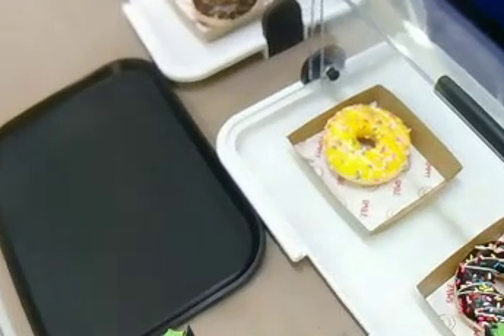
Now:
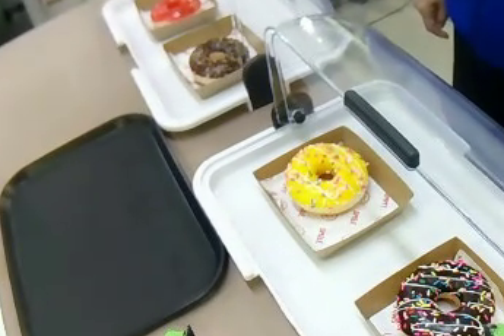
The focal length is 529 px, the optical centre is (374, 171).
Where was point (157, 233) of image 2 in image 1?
[177, 203]
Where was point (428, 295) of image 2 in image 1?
[490, 279]
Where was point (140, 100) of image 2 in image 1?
[137, 41]
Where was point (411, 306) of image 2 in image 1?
[474, 290]
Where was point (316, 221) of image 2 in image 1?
[357, 191]
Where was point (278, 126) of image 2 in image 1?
[307, 82]
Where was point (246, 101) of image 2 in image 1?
[263, 48]
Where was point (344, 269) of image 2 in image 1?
[393, 246]
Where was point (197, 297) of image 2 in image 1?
[235, 279]
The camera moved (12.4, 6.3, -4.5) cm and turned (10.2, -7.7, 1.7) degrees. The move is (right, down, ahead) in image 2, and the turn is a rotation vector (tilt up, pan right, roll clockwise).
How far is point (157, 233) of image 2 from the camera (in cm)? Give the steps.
Match in image 1: (177, 203)
Lens distortion: too large to triangulate
Depth by eye ≈ 59.0 cm
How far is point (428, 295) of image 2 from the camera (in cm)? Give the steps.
Match in image 1: (490, 279)
Lens distortion: small
Corrected for the turn = (490, 279) rotated by (-10.2, 7.7, -1.7) degrees = (581, 384)
Shift in x = 581 - 428 = 153 px
Pixels from centre = 581 - 374 = 207 px
Depth = (focal length × move right - pixels from centre × move ahead) / shift = (529 × 12.4 - 207 × (-4.5)) / 153 = (6559.6 - (-931.5)) / 153 = 7491.1 / 153 = 49.0 cm
